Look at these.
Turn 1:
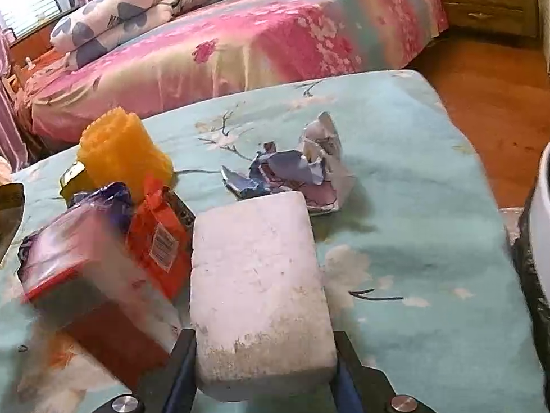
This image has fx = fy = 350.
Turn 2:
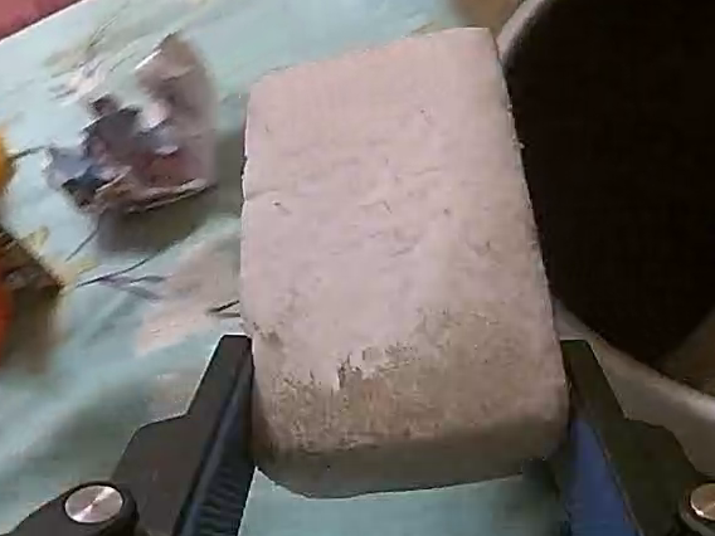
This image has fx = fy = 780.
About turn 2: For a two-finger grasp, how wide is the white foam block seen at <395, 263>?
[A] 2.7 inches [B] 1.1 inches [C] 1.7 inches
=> [C]
